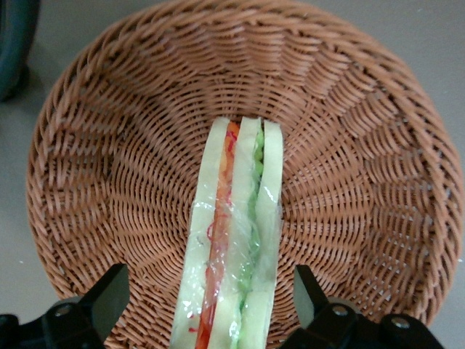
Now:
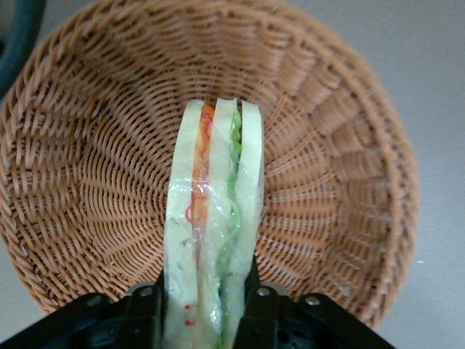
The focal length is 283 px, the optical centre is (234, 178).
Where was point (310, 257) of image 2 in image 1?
[345, 261]
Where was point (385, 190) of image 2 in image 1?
[427, 192]
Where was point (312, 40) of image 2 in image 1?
[345, 45]
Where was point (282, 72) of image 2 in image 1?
[310, 77]
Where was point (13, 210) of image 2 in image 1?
[48, 230]
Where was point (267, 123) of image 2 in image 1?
[297, 130]
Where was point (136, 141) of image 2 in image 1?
[164, 154]
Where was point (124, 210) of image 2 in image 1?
[155, 223]
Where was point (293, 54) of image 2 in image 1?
[324, 58]
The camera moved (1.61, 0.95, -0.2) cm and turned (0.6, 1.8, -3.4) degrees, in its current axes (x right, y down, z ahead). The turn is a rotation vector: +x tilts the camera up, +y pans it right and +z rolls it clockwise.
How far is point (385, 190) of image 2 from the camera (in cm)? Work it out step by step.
In image 1: (427, 192)
Lens distortion: small
With the camera's turn undone = (427, 192) rotated by (-0.6, -1.8, 3.4) degrees = (413, 206)
Disparity in x = 413 - 385 = 28 px
Pixels from centre = 413 - 234 = 179 px
Depth = (focal length · move right - pixels from centre · move ahead) / disparity = (283 · 1.61 - 179 · (-0.2)) / 28 = (455.63 - (-35.8)) / 28 = 491.43 / 28 = 17.6 cm
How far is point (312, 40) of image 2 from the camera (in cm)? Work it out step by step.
In image 1: (345, 45)
Lens distortion: small
With the camera's turn undone = (345, 45) rotated by (-0.6, -1.8, 3.4) degrees = (342, 57)
Disparity in x = 342 - 312 = 30 px
Pixels from centre = 342 - 234 = 108 px
Depth = (focal length · move right - pixels from centre · move ahead) / disparity = (283 · 1.61 - 108 · (-0.2)) / 30 = (455.63 - (-21.6)) / 30 = 477.23 / 30 = 15.9 cm
